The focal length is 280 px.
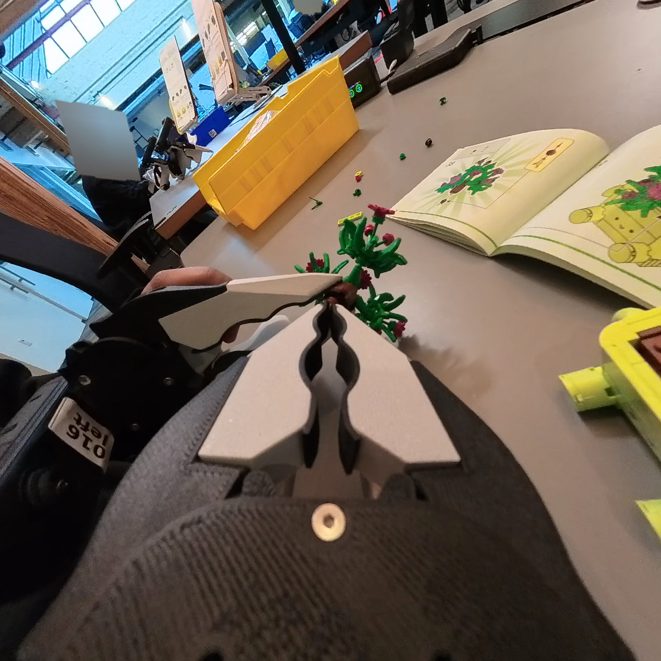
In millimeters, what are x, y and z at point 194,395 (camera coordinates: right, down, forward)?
(-82, 39, 168)

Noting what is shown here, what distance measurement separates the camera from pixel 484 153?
0.245m

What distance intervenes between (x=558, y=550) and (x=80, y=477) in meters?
0.172

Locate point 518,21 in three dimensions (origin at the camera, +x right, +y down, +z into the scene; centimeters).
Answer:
(26.8, -44.0, 39.5)

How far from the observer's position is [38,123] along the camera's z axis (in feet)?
13.180

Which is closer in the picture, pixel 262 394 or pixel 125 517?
pixel 125 517

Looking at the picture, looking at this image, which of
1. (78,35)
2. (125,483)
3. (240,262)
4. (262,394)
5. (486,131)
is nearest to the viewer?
(125,483)

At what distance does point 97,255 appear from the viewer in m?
1.166

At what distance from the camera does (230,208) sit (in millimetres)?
446

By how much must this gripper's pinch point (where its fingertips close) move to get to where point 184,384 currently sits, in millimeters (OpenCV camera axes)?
(-86, 46, 10)

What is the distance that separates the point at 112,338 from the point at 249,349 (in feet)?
0.261

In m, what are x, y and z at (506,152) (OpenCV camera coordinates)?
(0.141, -0.143, 0.223)

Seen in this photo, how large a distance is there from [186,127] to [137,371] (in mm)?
2543

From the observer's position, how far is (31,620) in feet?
0.302

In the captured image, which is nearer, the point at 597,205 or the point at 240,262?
the point at 597,205

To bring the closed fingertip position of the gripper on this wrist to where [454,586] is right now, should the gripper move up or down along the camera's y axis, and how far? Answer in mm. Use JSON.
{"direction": "down", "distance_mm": 54}

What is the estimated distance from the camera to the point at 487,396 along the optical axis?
0.474ft

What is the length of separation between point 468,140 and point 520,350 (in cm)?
25.9

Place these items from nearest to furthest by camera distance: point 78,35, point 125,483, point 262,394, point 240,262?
point 125,483
point 262,394
point 240,262
point 78,35

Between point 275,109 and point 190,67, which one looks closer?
point 275,109

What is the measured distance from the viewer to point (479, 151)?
25.3 cm

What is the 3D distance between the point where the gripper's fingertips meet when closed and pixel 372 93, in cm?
62.5

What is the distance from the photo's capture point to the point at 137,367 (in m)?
0.152

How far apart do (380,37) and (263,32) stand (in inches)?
141.83

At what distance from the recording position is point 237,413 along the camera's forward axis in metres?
0.075

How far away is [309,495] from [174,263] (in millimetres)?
1098

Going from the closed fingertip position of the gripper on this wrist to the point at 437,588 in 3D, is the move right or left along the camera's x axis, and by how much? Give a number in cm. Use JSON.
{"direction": "right", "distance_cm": 1.6}
